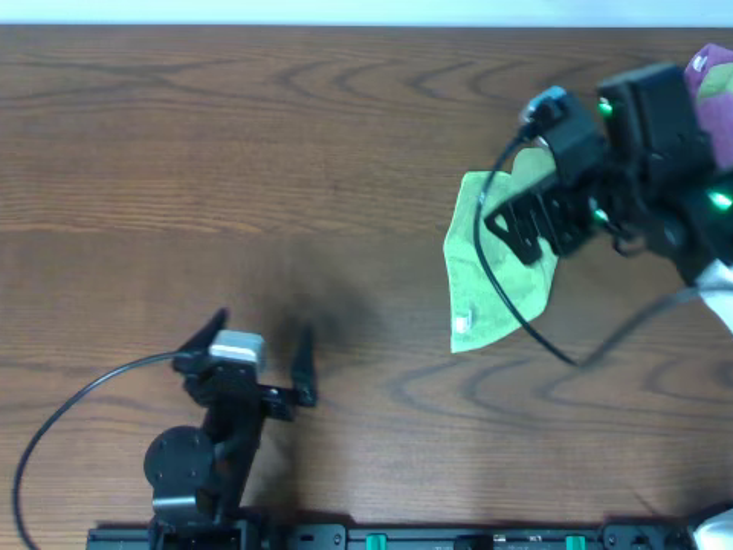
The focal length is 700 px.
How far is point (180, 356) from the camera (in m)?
0.683
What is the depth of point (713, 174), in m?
0.467
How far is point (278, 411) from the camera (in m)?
0.703
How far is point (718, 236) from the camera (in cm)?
44.3
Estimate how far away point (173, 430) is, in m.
0.585
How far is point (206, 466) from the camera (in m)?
0.570
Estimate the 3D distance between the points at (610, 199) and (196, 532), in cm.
47.1
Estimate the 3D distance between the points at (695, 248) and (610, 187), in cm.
12.1
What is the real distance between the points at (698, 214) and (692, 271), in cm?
4.4
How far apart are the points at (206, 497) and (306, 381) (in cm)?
14.9
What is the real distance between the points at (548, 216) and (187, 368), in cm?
38.6
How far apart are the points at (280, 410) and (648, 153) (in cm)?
43.4
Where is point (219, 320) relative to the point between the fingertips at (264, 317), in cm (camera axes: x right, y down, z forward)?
-4.6, 0.3, -0.9
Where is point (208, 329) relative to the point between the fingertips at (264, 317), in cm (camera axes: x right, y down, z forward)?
-4.9, 1.1, -3.3
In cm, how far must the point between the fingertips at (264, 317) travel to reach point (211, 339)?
6.0
